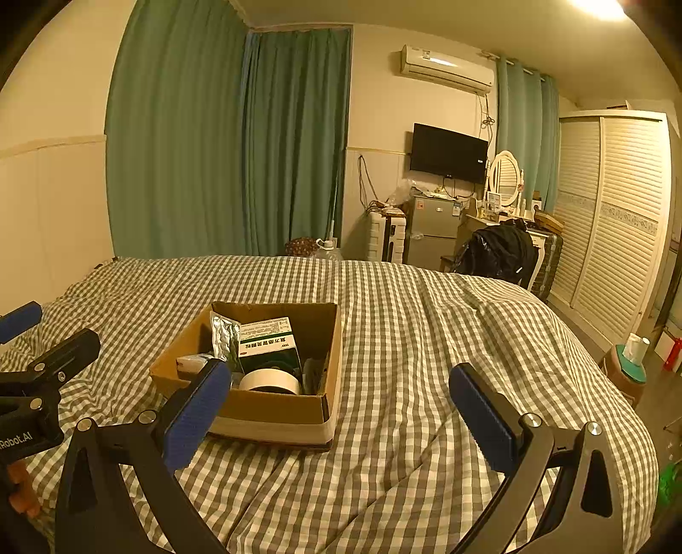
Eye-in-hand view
Which has more distance from the camera: the open cardboard box seen at (273,409) or the spot at pixel (285,193)? Answer: The spot at pixel (285,193).
Estimate the camera's range to the silver foil pouch seen at (222,338). Answer: Approximately 0.349 m.
Can you estimate how far the checked bedspread seen at (426,323) is from the spot at pixel (285,193)? Answer: Approximately 2.096 m.
Estimate how far from the lens the spot at pixel (507,279) is. Answer: Approximately 1.198 m.
How much further from the lens than the spot at pixel (385,489) is the checked bedspread seen at (426,323)? Answer: Approximately 0.298 m.
